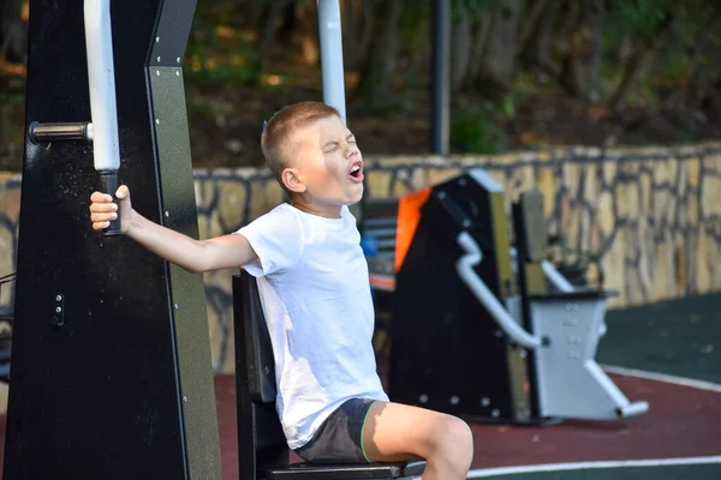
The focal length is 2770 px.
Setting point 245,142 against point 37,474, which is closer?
point 37,474

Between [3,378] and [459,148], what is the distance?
18.8 m

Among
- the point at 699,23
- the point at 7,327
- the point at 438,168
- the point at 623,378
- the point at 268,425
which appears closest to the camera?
the point at 268,425

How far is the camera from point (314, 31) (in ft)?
125

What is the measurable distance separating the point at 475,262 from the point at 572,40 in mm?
24166

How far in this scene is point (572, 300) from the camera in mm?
13961

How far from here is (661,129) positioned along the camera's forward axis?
35812mm

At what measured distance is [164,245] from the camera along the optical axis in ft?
22.1

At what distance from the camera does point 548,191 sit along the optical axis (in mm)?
22562

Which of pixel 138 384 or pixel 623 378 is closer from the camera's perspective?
pixel 138 384

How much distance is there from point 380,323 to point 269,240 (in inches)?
422

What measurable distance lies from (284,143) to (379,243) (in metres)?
11.6

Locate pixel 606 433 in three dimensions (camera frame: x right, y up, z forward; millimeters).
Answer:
(1243, -982, 14031)

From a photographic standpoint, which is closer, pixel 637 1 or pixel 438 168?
pixel 438 168

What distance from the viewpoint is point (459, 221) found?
14.3 meters

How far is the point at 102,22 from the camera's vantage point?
6453 mm

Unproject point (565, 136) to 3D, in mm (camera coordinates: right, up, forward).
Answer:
(2462, 1249, 33344)

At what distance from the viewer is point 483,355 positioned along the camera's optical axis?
565 inches

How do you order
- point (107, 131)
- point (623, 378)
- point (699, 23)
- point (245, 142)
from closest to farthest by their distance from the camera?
point (107, 131)
point (623, 378)
point (245, 142)
point (699, 23)

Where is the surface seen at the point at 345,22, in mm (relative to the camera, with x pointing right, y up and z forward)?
(-182, 2636, 33531)

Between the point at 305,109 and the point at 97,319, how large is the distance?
0.81 metres

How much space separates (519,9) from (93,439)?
89.9 ft

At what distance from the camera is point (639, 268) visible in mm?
23812
